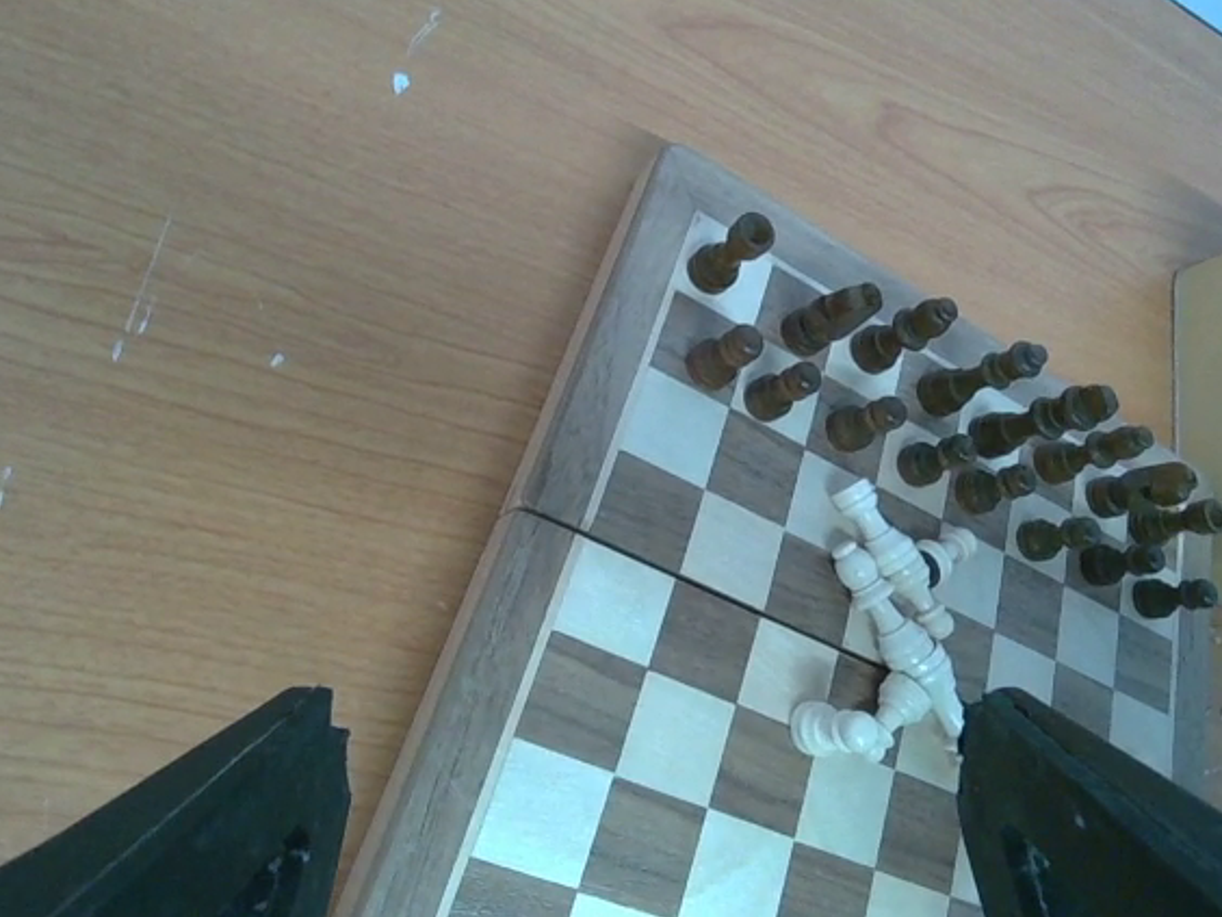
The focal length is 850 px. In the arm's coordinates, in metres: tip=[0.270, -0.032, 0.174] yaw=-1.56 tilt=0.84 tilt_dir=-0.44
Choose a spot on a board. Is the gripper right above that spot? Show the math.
Board: pixel (646, 473)
Where the gripper would land: (418, 721)
Error right in the picture ≈ 0.062 m
Error up in the picture ≈ 0.071 m
Picture right, in the arm's axes = (cos(yaw), sin(yaw)) = (cos(-1.56), sin(-1.56)) = (0.011, -1.000)
Picture up, in the arm's axes = (-sin(yaw), cos(yaw)) = (1.000, 0.011)
Move = error right · picture right + error up · picture up = 0.062 · (0.011, -1.000) + 0.071 · (1.000, 0.011) = (0.072, -0.061) m
New position = tip + move = (0.270, -0.032) + (0.072, -0.061) = (0.342, -0.093) m
Distance to move = √(0.072² + (-0.061)²) = 0.094 m
Lined up (within 0.02 m)? 0.094 ≥ 0.02, so no
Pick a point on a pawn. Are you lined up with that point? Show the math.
Pawn: pixel (716, 360)
Where the gripper would land: (418, 721)
Error right in the picture ≈ 0.081 m
Error up in the picture ≈ 0.107 m
Picture right, in the arm's axes = (cos(yaw), sin(yaw)) = (cos(-1.56), sin(-1.56)) = (0.011, -1.000)
Picture up, in the arm's axes = (-sin(yaw), cos(yaw)) = (1.000, 0.011)
Move = error right · picture right + error up · picture up = 0.081 · (0.011, -1.000) + 0.107 · (1.000, 0.011) = (0.108, -0.080) m
New position = tip + move = (0.270, -0.032) + (0.108, -0.080) = (0.378, -0.112) m
Distance to move = √(0.108² + (-0.080)²) = 0.134 m
Lined up (within 0.02 m)? 0.134 ≥ 0.02, so no
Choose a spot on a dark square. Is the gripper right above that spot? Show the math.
Dark square: pixel (646, 833)
Where the gripper would land: (418, 721)
Error right in the picture ≈ 0.063 m
Error up in the picture ≈ -0.030 m
Picture right, in the arm's axes = (cos(yaw), sin(yaw)) = (cos(-1.56), sin(-1.56)) = (0.011, -1.000)
Picture up, in the arm's axes = (-sin(yaw), cos(yaw)) = (1.000, 0.011)
Move = error right · picture right + error up · picture up = 0.063 · (0.011, -1.000) + (-0.030) · (1.000, 0.011) = (-0.029, -0.063) m
New position = tip + move = (0.270, -0.032) + (-0.029, -0.063) = (0.241, -0.095) m
Distance to move = √((-0.029)² + (-0.063)²) = 0.069 m
Lined up (within 0.02 m)? 0.069 ≥ 0.02, so no
